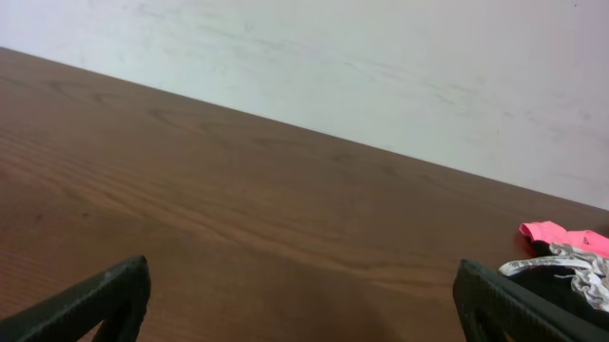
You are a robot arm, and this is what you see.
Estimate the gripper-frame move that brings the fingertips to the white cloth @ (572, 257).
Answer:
right 31.6 centimeters, down 17.2 centimeters, forward 21.4 centimeters
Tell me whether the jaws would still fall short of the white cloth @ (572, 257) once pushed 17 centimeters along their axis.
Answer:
yes
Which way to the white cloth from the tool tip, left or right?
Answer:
right
